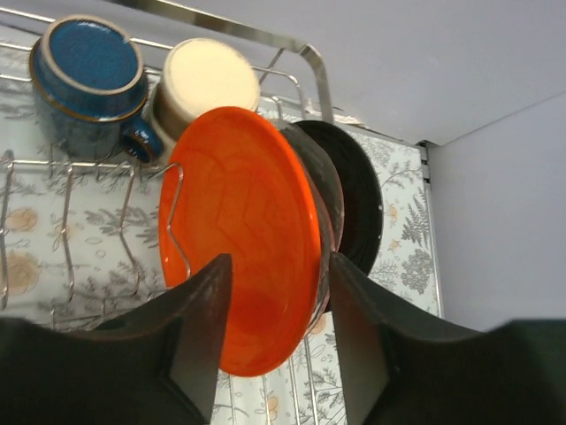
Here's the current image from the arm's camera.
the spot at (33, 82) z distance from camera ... 7.5 inches
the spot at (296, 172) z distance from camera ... 5.5 inches
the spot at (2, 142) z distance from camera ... 9.8 inches
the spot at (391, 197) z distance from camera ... 18.1 inches
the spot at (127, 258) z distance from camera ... 11.0 inches
